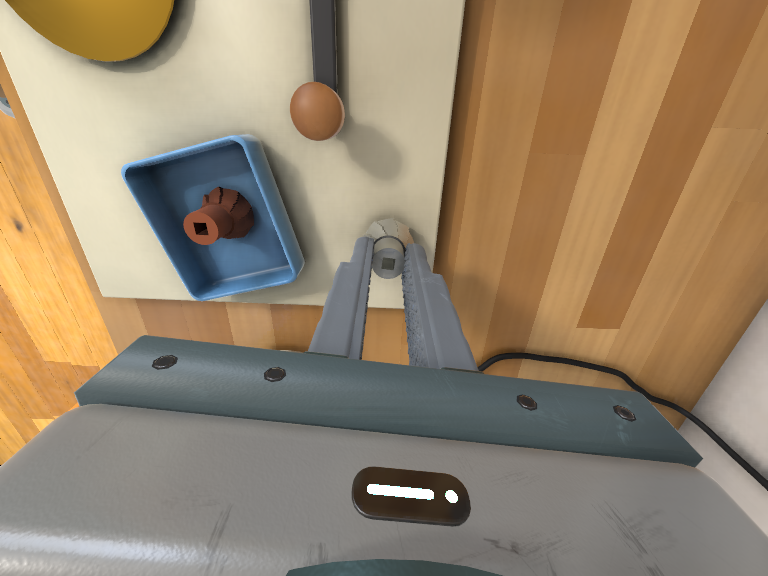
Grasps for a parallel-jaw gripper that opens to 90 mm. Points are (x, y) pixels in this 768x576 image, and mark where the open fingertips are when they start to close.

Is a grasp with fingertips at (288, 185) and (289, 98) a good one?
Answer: No

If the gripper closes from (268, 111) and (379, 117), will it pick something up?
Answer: Yes

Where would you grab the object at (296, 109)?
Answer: [[321, 158], [327, 64]]

